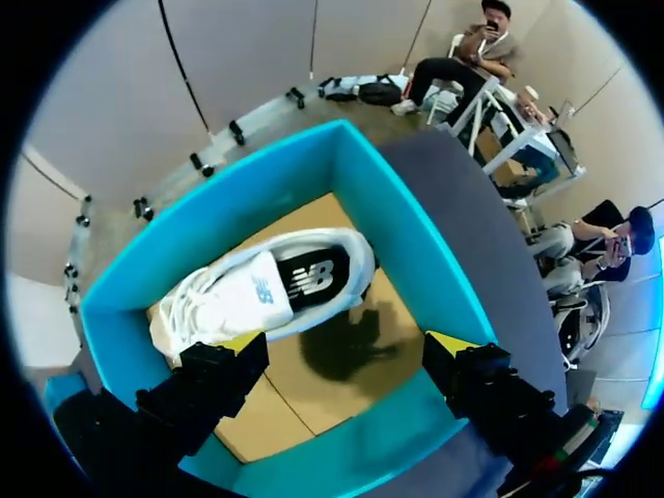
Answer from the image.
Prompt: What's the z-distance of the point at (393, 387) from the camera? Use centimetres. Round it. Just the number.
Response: 26

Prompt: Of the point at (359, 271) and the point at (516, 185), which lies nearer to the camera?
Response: point at (359, 271)

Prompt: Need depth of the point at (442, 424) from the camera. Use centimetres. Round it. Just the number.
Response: 14

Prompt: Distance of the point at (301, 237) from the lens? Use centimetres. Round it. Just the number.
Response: 20

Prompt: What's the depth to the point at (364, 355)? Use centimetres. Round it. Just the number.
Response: 26

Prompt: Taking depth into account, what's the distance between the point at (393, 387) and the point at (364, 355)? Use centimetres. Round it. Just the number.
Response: 7

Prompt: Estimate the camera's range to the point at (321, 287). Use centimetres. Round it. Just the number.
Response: 23

